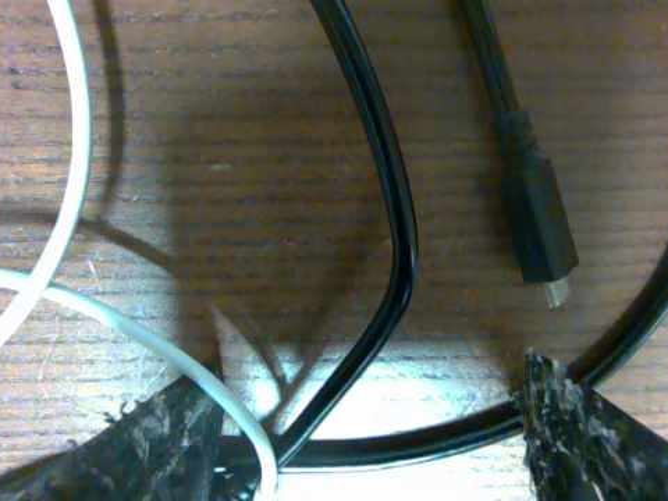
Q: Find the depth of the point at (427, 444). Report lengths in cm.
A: ~10cm.
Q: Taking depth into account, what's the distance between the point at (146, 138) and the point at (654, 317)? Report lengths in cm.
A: ~11cm.
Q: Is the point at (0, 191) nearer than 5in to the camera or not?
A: Yep.
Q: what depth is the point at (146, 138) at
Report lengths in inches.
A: ~3in.
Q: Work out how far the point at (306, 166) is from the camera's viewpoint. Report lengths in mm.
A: ~88mm.
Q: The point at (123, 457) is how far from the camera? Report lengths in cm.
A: ~7cm.
